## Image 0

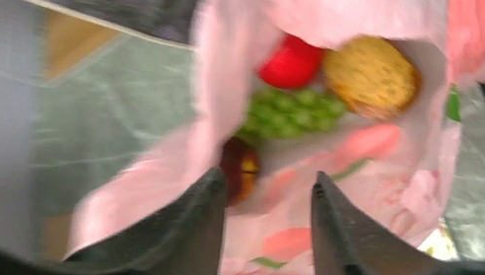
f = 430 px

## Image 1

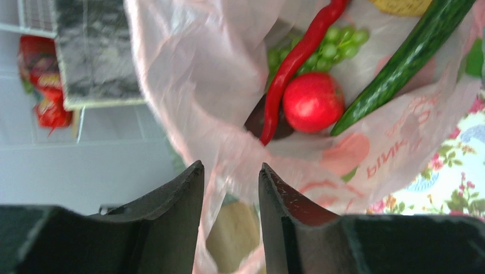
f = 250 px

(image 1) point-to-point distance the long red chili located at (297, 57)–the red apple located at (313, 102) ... 2.7 inches
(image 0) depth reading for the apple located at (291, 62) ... 16.7 inches
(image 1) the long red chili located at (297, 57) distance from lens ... 12.8 inches
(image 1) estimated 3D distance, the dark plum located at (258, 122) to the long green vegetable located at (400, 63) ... 7.4 inches
